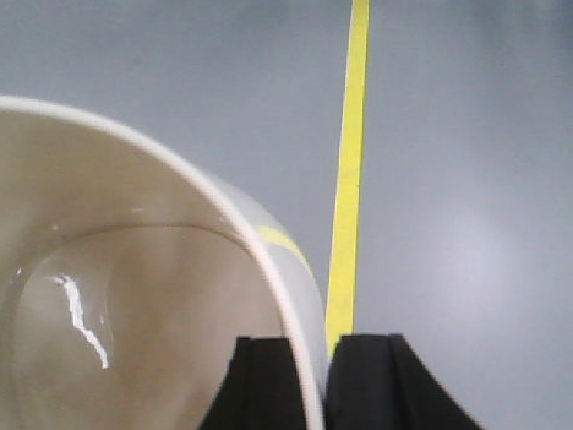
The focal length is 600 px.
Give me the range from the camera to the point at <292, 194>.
The depth is 141.1 centimeters.
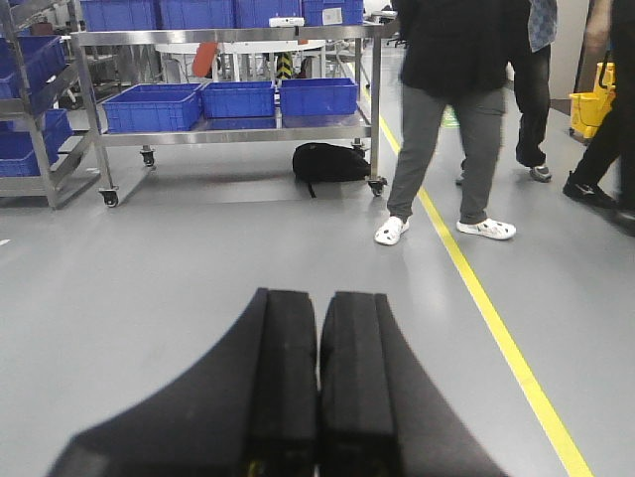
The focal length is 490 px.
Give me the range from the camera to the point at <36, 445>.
The depth is 119.2 centimeters.
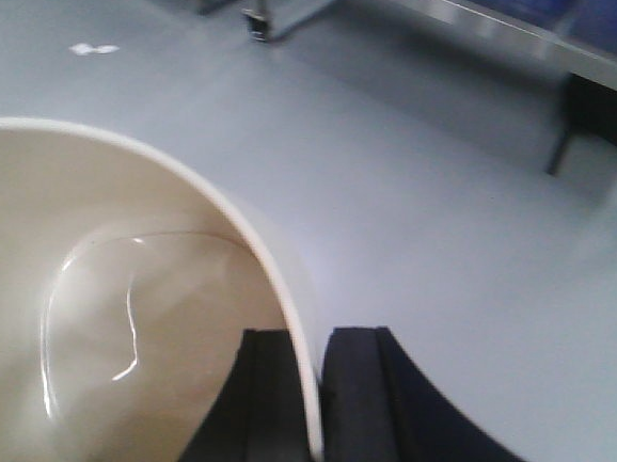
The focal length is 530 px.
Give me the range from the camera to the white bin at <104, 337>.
The depth is 23.2 centimeters.
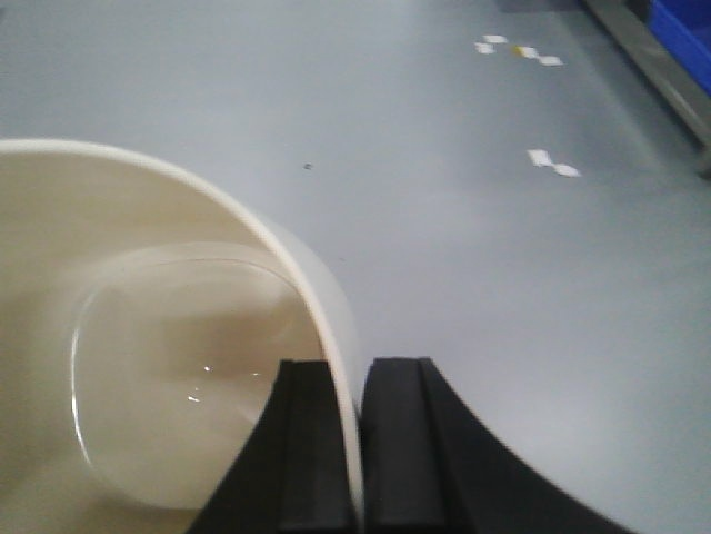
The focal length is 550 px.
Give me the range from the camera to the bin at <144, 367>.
The depth is 17.6 centimeters.
